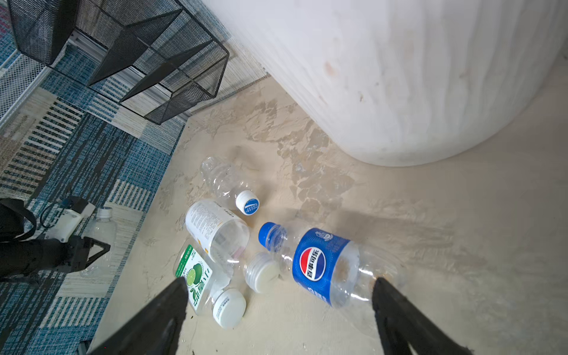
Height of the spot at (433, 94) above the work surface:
10 cm
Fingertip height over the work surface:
14 cm
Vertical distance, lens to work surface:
23 cm
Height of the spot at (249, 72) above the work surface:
2 cm
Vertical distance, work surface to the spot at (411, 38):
15 cm
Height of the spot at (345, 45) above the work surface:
16 cm
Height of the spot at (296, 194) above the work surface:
0 cm
